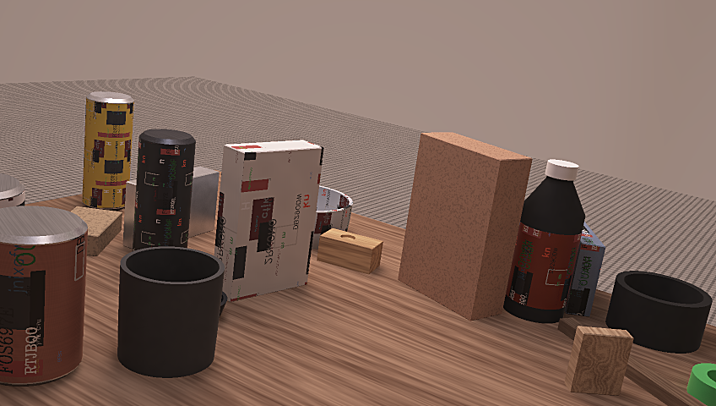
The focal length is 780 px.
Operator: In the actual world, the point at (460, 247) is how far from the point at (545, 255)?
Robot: 82 mm.
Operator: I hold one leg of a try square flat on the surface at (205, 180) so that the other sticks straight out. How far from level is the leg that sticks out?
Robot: 0 degrees.
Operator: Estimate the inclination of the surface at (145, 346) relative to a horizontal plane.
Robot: 88 degrees.
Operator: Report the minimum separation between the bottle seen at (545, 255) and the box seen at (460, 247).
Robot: 10 mm.
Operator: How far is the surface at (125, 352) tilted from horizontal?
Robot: 88 degrees.
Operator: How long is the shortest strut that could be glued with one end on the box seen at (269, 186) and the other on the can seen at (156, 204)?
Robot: 51 mm.
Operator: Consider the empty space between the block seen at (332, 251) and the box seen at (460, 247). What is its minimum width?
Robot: 31 mm.
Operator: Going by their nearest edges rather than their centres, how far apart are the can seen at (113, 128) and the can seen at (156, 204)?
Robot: 144 mm.
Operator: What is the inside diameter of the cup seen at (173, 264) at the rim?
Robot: 69 mm.
